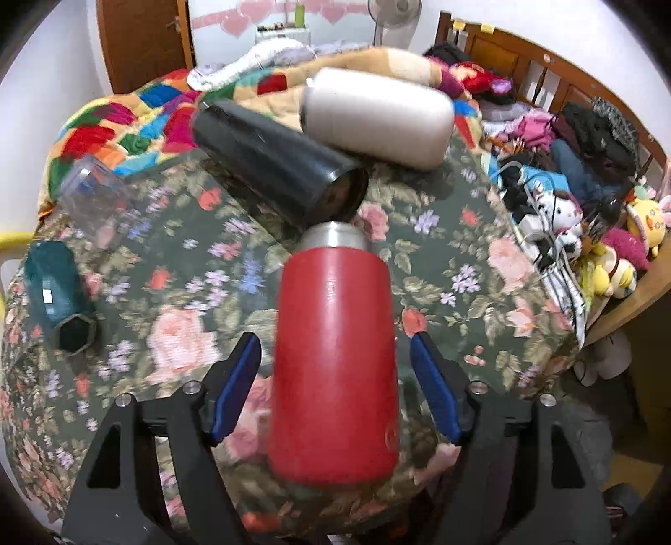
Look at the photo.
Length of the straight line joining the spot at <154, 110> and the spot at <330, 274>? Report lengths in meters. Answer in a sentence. Between the spot at <154, 110> and the spot at <330, 274>, the distance is 0.87 metres.
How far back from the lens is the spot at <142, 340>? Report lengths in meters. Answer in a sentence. The distance from the camera to the spot at <142, 340> is 0.14 metres.
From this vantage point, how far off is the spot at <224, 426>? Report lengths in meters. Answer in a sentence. The distance from the camera to the spot at <224, 426> comes out to 0.06 metres.
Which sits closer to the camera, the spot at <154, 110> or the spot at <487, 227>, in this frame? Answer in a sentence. Between the spot at <154, 110> and the spot at <487, 227>, the one more in the foreground is the spot at <487, 227>.
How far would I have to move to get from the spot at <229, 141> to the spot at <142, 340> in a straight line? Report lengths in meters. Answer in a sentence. The real-world distance between the spot at <229, 141> and the spot at <142, 340> is approximately 0.17 metres.
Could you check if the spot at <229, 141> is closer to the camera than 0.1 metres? No.
